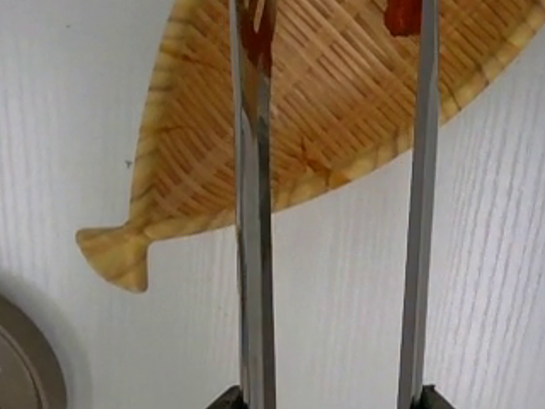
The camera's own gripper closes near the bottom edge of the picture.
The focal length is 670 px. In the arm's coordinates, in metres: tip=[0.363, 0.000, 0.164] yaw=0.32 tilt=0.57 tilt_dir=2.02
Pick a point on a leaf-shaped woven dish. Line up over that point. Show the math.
Leaf-shaped woven dish: at (343, 75)
Spot straight below the gripper: (360, 248)
Offset right in the picture ≈ -0.007 m
Offset up in the picture ≈ 0.070 m
Picture right, in the arm's axes = (cos(yaw), sin(yaw)) = (cos(0.32), sin(0.32)) = (0.949, 0.315)
Picture up, in the arm's axes = (-sin(yaw), cos(yaw)) = (-0.315, 0.949)
Move = offset right * picture right + offset up * picture up = -0.007 * (0.949, 0.315) + 0.070 * (-0.315, 0.949) = (-0.029, 0.064) m
Goal = tip + move = (0.363, 0.000) + (-0.029, 0.064) = (0.334, 0.064) m
Length of the move = sqrt((-0.029)^2 + 0.064^2) = 0.070 m
Lined up before moving (within 0.02 m)? 0.070 >= 0.02, so no
